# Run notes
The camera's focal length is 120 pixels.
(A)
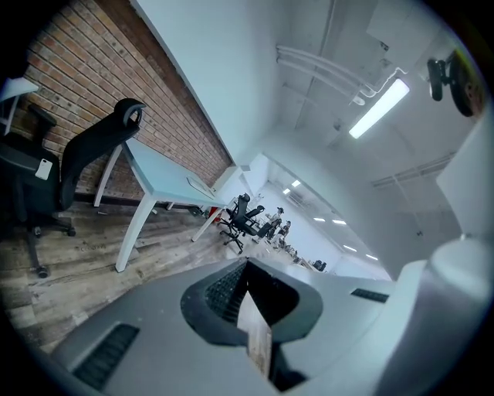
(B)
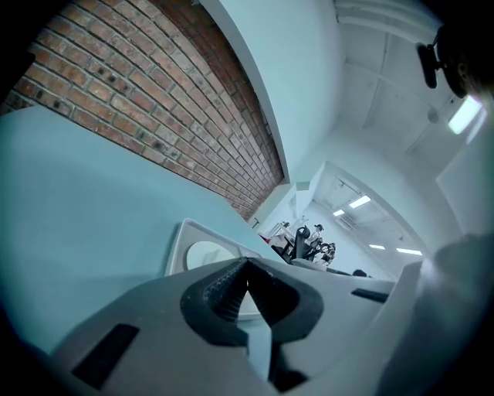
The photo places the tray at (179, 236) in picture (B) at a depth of 0.2 m.
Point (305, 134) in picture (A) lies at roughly 2.6 m from the camera.
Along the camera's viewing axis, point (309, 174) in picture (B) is 1.6 m out.
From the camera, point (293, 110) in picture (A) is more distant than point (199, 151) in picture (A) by 0.5 m.
